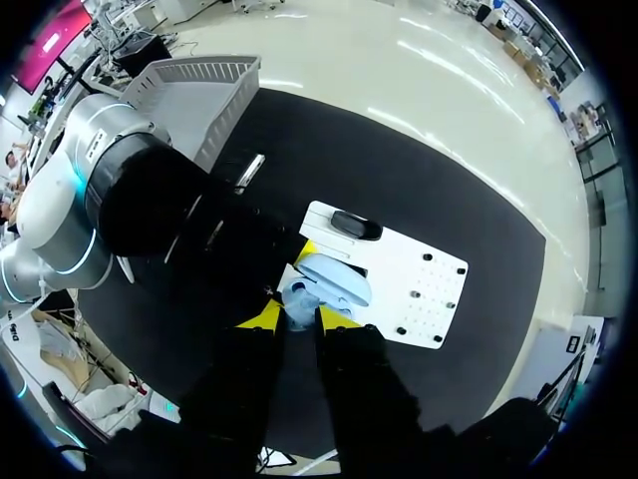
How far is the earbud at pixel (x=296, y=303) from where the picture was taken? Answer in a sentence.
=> Judging by eye, the earbud at pixel (x=296, y=303) is 12.0 cm from the camera.
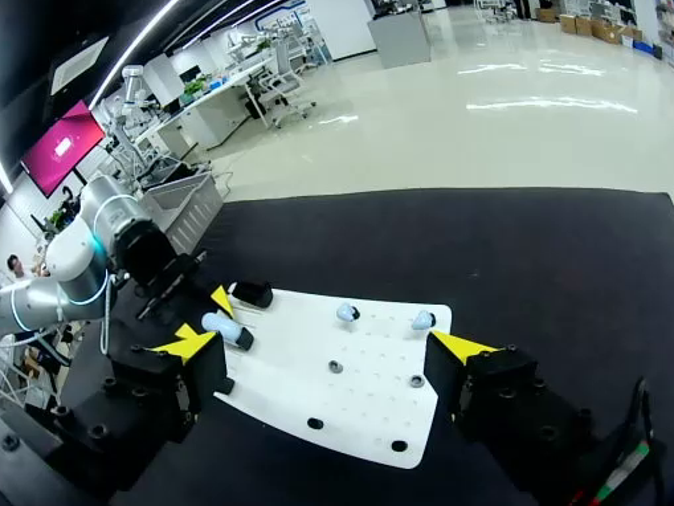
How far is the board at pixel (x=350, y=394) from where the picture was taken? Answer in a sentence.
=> Judging by eye, the board at pixel (x=350, y=394) is 23.9 cm from the camera.
